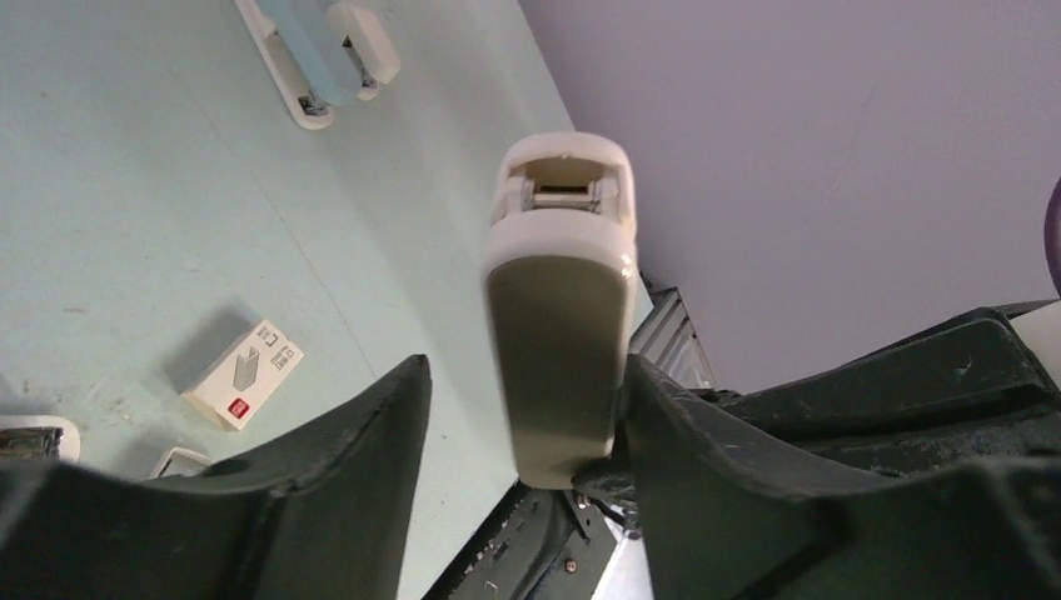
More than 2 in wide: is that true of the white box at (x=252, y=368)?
no
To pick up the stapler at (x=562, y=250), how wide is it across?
approx. 1.1 in
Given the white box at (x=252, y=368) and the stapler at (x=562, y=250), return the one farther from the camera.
the white box
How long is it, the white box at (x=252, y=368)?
approx. 2.1 in
